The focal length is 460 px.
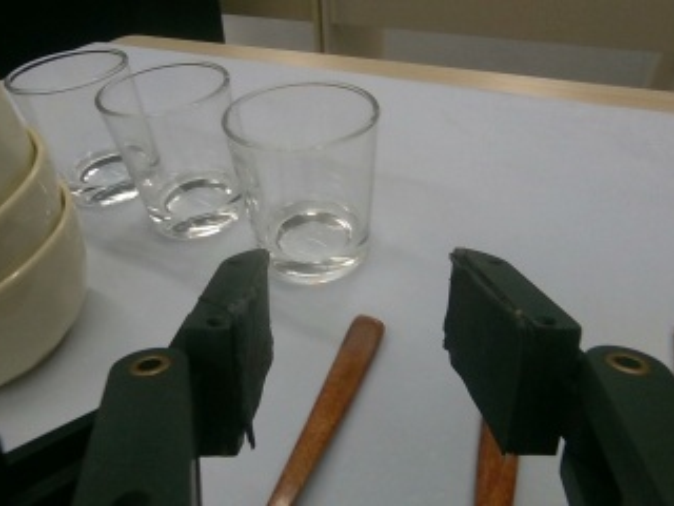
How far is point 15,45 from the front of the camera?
0.967m

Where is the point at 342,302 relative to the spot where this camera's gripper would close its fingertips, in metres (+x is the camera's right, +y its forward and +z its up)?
(-0.002, 0.126, -0.019)

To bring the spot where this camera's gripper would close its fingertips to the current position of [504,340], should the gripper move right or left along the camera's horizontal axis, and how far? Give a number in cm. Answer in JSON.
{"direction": "right", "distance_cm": 2.3}

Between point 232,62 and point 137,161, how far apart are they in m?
0.322

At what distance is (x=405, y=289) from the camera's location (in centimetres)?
24.3

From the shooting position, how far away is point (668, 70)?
1516 millimetres

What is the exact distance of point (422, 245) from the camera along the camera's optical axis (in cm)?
26.8

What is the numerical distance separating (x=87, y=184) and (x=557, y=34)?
159.1cm

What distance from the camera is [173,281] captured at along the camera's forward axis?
0.835ft

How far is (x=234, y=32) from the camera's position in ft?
8.775

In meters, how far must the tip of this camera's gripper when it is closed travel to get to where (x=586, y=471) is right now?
0.061

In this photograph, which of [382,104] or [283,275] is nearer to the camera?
[283,275]

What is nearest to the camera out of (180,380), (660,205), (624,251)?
(180,380)

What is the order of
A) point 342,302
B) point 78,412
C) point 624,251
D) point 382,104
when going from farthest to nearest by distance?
point 382,104 > point 624,251 > point 342,302 > point 78,412

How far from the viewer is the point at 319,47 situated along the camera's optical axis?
1.831 meters

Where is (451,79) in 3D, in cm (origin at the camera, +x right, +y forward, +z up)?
(12.3, 49.7, 18.7)

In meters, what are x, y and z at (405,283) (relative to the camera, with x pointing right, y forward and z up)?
(0.036, 0.247, -0.016)

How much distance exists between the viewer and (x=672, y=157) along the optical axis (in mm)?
328

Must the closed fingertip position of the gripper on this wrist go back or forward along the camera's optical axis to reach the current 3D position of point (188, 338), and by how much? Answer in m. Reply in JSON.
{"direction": "back", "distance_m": 0.043}

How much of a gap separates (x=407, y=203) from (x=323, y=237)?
95mm

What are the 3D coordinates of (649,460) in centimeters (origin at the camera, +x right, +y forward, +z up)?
(3.4, 5.1, -2.2)

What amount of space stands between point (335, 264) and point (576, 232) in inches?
5.65

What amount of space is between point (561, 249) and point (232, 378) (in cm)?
23.8

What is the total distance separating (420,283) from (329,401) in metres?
0.086

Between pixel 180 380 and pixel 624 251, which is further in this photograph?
pixel 624 251

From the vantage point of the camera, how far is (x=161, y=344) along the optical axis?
8.73 inches

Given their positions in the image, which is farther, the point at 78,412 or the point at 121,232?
the point at 121,232
